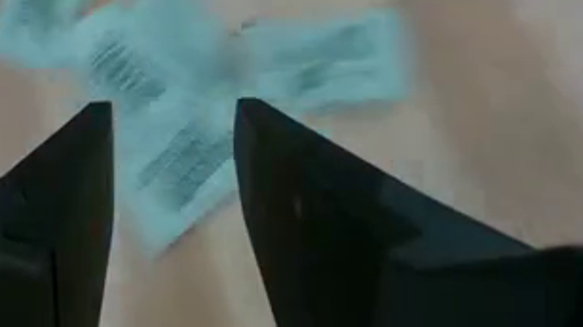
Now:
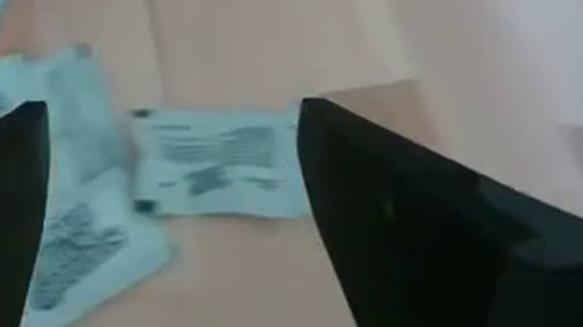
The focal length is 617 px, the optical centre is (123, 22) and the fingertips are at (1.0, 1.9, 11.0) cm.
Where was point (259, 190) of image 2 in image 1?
[360, 80]
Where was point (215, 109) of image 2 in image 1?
[305, 18]
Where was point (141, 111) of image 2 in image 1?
[243, 24]
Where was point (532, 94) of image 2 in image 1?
out of view
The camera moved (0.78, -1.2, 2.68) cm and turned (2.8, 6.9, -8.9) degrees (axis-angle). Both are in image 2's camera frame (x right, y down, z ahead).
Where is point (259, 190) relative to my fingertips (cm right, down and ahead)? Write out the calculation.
Same point in image 1: (360, 80)
Lens distortion: small
Corrected for the turn = (360, 80) rotated by (-2.8, -6.9, 8.9) degrees = (266, 137)
Shift in y = 137 - 190 = -53 px
Pixels from centre = 137 - 22 = 115 px
Depth = (focal length * move down - pixels from centre * move ahead) / shift = (617 * (-1.2) - 115 * 2.68) / (-53) = (-740.4 - 308.2) / (-53) = -1048.6 / (-53) = 19.8 cm
Right of the camera = (x - centre x) * depth / focal length = (259 - 123) * 19.8 / 617 = 4.4 cm
Down from the camera = (y - centre y) * depth / focal length = (190 - 22) * 19.8 / 617 = 5.4 cm
From the fingertips = (right, down, depth) - fingertips = (4.4, 5.4, 19.8) - (1.0, 1.9, 11.0) = (3.4, 3.5, 8.8) cm
Would closing now pinch that exact spot? no
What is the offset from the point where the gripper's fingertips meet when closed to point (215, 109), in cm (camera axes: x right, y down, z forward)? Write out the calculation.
Same point in image 1: (305, 18)
Lens distortion: small
Corrected for the turn = (305, 18) rotated by (-2.8, -6.9, 8.9) degrees = (223, 70)
Shift in y = 70 - 109 = -39 px
Pixels from centre = 70 - 22 = 48 px
Depth = (focal length * move down - pixels from centre * move ahead) / shift = (617 * (-1.2) - 48 * 2.68) / (-39) = (-740.4 - 128.64) / (-39) = -869.04 / (-39) = 22.3 cm
Right of the camera = (x - centre x) * depth / focal length = (215 - 123) * 22.3 / 617 = 3.3 cm
Down from the camera = (y - centre y) * depth / focal length = (109 - 22) * 22.3 / 617 = 3.1 cm
From the fingertips = (right, down, depth) - fingertips = (3.3, 3.1, 22.3) - (1.0, 1.9, 11.0) = (2.3, 1.2, 11.3) cm
Would closing now pinch that exact spot? no
